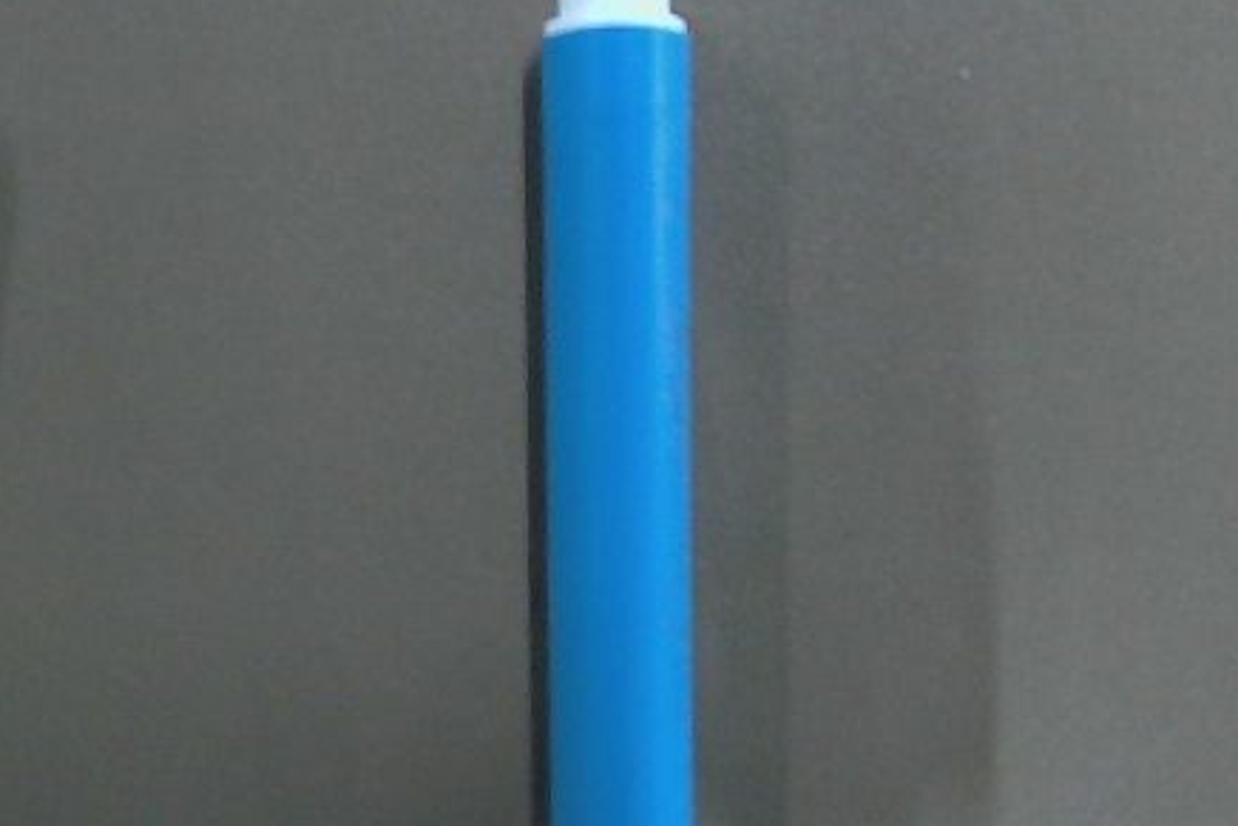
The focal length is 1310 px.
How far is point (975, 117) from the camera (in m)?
0.150
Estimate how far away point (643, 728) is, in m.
0.138
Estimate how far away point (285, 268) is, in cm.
15.0
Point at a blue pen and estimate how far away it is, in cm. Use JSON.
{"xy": [614, 55], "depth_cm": 13.5}
